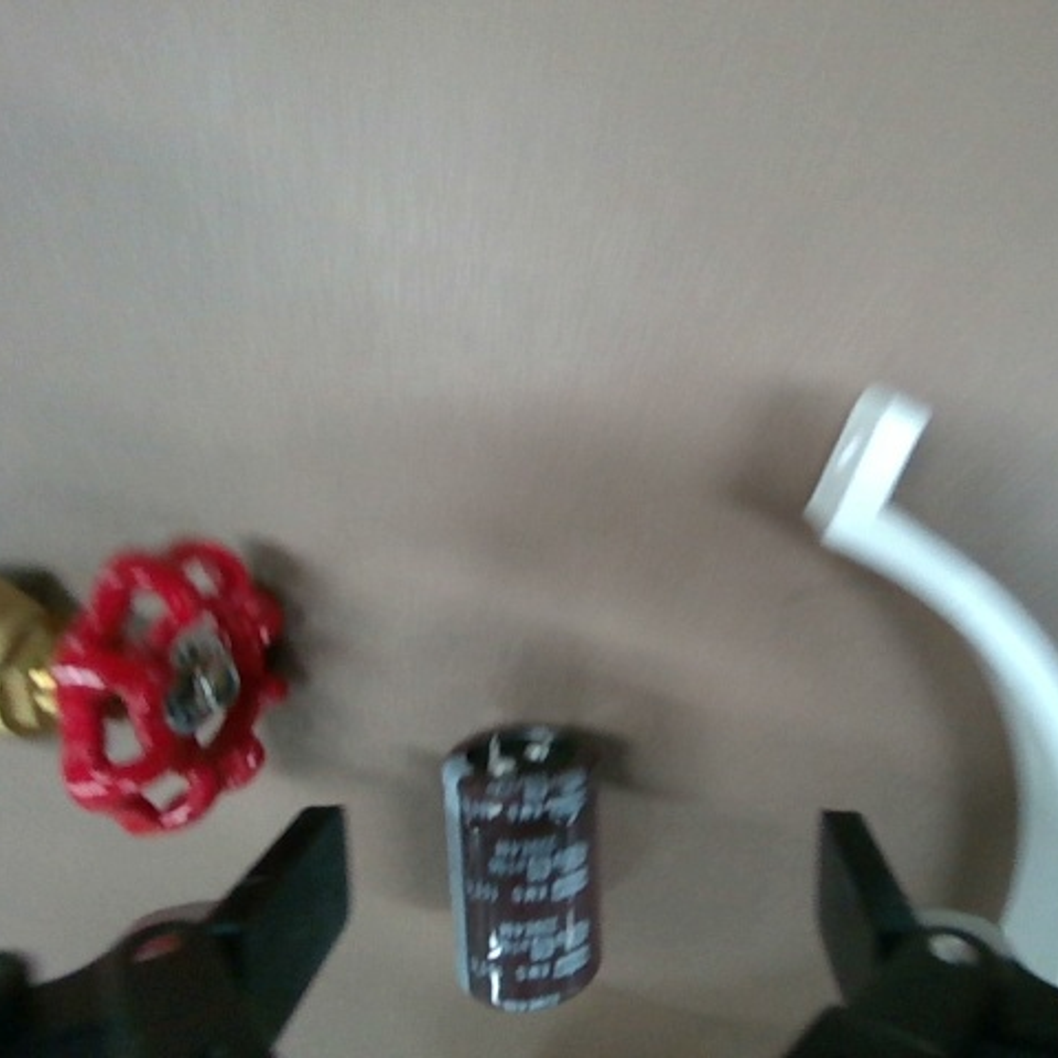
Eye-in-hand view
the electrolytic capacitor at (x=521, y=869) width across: 2.7 cm.
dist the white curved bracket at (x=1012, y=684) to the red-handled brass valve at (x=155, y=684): 14.8 cm.
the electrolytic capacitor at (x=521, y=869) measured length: 5.4 cm.
